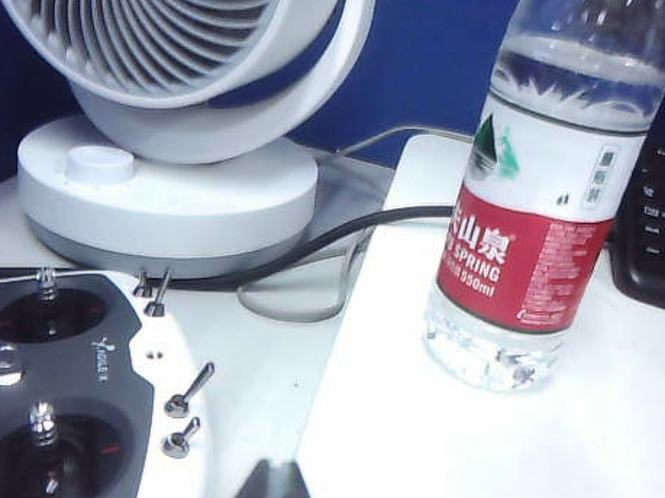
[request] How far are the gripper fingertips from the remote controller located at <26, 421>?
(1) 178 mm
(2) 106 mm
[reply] 1
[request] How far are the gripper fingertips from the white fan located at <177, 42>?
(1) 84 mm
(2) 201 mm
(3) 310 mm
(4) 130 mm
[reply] 3
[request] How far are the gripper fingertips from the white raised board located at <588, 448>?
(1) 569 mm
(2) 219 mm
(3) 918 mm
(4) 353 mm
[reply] 2
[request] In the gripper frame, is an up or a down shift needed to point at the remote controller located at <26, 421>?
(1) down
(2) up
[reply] 1
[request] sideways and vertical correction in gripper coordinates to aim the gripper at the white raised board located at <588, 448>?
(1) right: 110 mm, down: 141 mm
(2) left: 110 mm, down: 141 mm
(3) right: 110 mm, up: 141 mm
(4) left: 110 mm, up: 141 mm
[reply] 1
